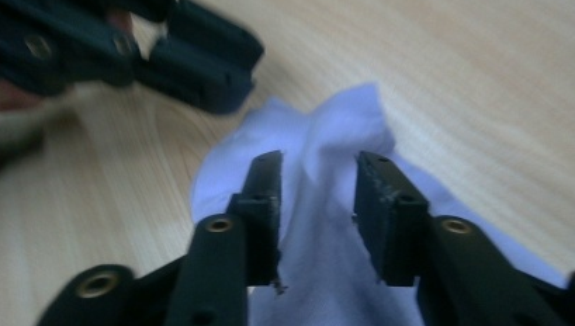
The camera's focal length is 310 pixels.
(1) I want to know how far the point at (326, 153) is from the camera. Answer in centimetres. Reply in plain English.
Solution: Roughly 12.3 cm.
(2) Let me check the distance from the point at (329, 180) to the point at (544, 48). Answer in centimetres. Reply in plain English.
Solution: Close to 13.0 cm.
(3) Quick sanity check: the point at (190, 145) more than 30 cm out from the camera? Yes or no?
Solution: no
(4) which one is more distant the point at (329, 180) or the point at (324, 283)
Reply in plain English.
Solution: The point at (329, 180) is deeper.
(5) Could you estimate how far the point at (93, 135) is from the camera? Answer in centimetres. Reply in plain English.
Solution: I'd estimate 19.2 cm.
(6) From the camera, how far is the point at (58, 142)? Answer in centimetres. Reply in plain English.
Solution: It's about 19.6 cm away.
(7) How far back from the lens is the point at (544, 48)? Answer in centimetres. Reply in plain English.
Solution: It's about 15.1 cm away.
